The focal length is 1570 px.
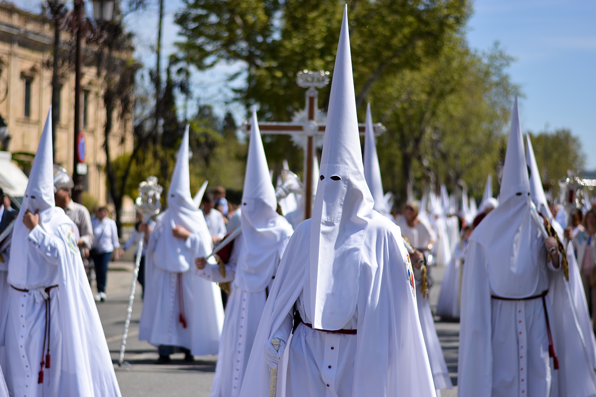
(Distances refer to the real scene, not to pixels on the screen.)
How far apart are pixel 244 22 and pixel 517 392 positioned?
3711 centimetres

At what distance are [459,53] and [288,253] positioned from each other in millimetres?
66023

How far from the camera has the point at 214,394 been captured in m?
14.3

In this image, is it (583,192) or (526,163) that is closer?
(526,163)

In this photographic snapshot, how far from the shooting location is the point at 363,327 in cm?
824

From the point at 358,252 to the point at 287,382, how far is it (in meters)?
0.86

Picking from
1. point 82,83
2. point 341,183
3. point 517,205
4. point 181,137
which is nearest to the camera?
point 341,183

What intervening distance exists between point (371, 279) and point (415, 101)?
66477 mm

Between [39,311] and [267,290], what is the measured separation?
8.71 ft

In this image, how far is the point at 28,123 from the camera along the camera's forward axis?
78.6 metres

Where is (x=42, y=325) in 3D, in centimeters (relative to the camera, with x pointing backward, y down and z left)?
(-1270, 102, 206)

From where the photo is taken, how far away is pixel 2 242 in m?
13.5

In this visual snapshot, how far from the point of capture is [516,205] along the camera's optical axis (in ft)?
44.4

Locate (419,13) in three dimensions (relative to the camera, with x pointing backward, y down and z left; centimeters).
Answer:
(-5244, -616, -407)

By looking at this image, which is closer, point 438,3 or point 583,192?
point 583,192

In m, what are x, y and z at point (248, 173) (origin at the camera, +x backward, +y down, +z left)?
(-14.78, -0.24, 0.46)

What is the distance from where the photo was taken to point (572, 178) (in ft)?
59.1

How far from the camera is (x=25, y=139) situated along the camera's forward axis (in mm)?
78500

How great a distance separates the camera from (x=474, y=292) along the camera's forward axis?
13445mm

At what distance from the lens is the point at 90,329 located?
12859 mm

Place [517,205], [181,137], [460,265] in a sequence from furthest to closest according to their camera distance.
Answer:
[181,137], [460,265], [517,205]

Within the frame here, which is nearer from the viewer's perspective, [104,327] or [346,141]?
[346,141]

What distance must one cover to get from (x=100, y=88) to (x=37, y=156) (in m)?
38.5
